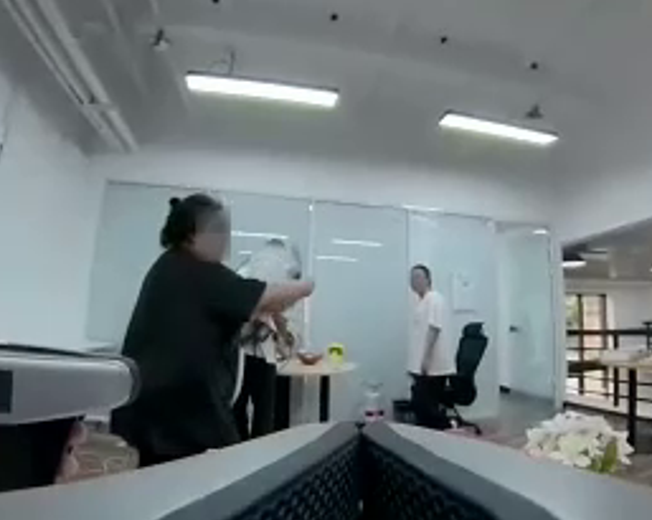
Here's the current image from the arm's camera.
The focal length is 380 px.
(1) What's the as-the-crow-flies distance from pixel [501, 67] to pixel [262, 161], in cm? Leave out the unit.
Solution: 268.5
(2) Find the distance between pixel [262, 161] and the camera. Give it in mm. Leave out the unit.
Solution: 3967
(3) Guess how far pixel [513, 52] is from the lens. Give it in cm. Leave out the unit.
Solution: 320.3
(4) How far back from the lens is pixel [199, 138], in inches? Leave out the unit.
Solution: 153.1
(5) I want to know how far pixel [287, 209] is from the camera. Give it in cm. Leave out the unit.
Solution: 395.1
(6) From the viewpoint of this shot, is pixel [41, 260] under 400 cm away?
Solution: yes
